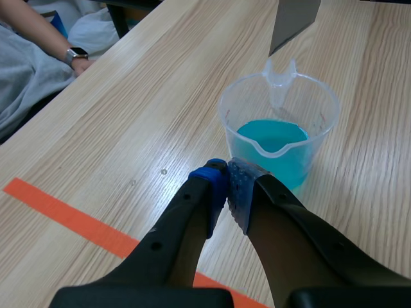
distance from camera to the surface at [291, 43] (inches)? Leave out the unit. 15.5
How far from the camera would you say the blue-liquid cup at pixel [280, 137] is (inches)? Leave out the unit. 10.1
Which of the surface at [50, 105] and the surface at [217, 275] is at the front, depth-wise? surface at [217, 275]
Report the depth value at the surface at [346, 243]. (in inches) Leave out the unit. 2.5
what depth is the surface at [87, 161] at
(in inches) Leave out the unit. 11.7
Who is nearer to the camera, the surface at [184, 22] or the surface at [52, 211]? surface at [52, 211]
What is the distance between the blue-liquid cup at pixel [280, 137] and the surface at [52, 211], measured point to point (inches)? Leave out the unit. 9.9
